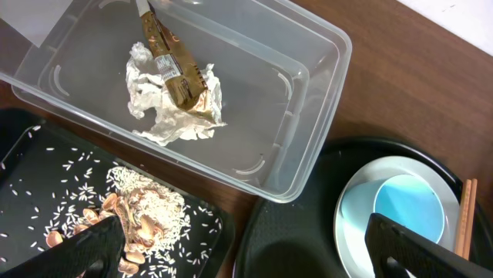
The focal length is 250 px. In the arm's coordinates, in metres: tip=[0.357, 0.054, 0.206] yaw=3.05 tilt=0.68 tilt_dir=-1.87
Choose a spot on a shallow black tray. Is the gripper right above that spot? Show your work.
Shallow black tray: pixel (288, 249)
Where the gripper would land: (216, 203)
Gap right in the image: about 0.089 m
Gap up in the image: about -0.055 m
Image right, in the arm's axes = (cos(yaw), sin(yaw)) = (cos(3.05), sin(3.05)) = (-0.996, 0.091)
Image up, in the arm's axes = (-sin(yaw), cos(yaw)) = (-0.091, -0.996)
Move = gap right * image right + gap up * image up = 0.089 * (-0.996, 0.091) + (-0.055) * (-0.091, -0.996) = (-0.084, 0.063) m
New position = tip + move = (0.357, 0.054) + (-0.084, 0.063) = (0.273, 0.117) m
Distance to move = sqrt((-0.084)^2 + 0.063^2) = 0.105 m
Lined up (within 0.02 m)? 0.105 >= 0.02, so no
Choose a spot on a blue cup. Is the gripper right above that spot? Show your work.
Blue cup: pixel (399, 197)
Where the gripper would land: (216, 203)
Gap right in the image: about 0.205 m
Gap up in the image: about 0.009 m
Image right, in the arm's axes = (cos(yaw), sin(yaw)) = (cos(3.05), sin(3.05)) = (-0.996, 0.091)
Image up, in the arm's axes = (-sin(yaw), cos(yaw)) = (-0.091, -0.996)
Move = gap right * image right + gap up * image up = 0.205 * (-0.996, 0.091) + 0.009 * (-0.091, -0.996) = (-0.205, 0.010) m
New position = tip + move = (0.357, 0.054) + (-0.205, 0.010) = (0.152, 0.064) m
Distance to move = sqrt((-0.205)^2 + 0.010^2) = 0.205 m
Lined up (within 0.02 m)? 0.205 >= 0.02, so no
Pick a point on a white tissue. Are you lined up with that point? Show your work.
White tissue: pixel (179, 124)
Where the gripper would land: (216, 203)
Gap right in the image: about -0.045 m
Gap up in the image: about 0.083 m
Image right, in the arm's axes = (cos(yaw), sin(yaw)) = (cos(3.05), sin(3.05)) = (-0.996, 0.091)
Image up, in the arm's axes = (-sin(yaw), cos(yaw)) = (-0.091, -0.996)
Move = gap right * image right + gap up * image up = -0.045 * (-0.996, 0.091) + 0.083 * (-0.091, -0.996) = (0.037, -0.087) m
New position = tip + move = (0.357, 0.054) + (0.037, -0.087) = (0.394, -0.033) m
Distance to move = sqrt(0.037^2 + (-0.087)^2) = 0.095 m
Lined up (within 0.02 m)? 0.095 >= 0.02, so no
